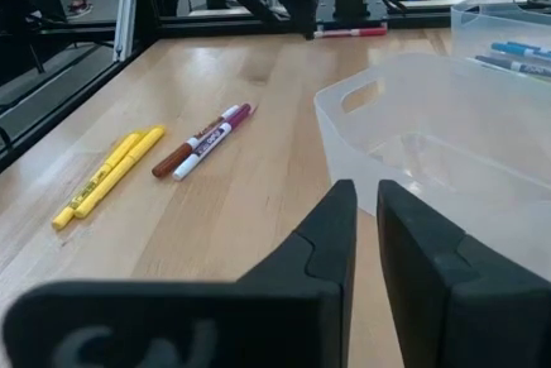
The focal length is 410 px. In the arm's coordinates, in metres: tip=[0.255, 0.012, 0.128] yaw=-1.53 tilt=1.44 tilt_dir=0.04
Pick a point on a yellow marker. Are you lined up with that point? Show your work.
Yellow marker: pixel (151, 139)
Going straight down, the gripper lands: below the picture
Offset right in the picture ≈ -0.196 m
Offset up in the picture ≈ 0.281 m
Picture right, in the arm's axes = (cos(yaw), sin(yaw)) = (cos(-1.53), sin(-1.53)) = (0.041, -0.999)
Picture up, in the arm's axes = (-sin(yaw), cos(yaw)) = (0.999, 0.041)
Move = offset right × picture right + offset up × picture up = -0.196 × (0.041, -0.999) + 0.281 × (0.999, 0.041) = (0.273, 0.207) m
New position = tip + move = (0.255, 0.012) + (0.273, 0.207) = (0.528, 0.219) m
Length of the move = √(0.273² + 0.207²) = 0.343 m
Lined up (within 0.02 m)? 0.343 ≥ 0.02, so no
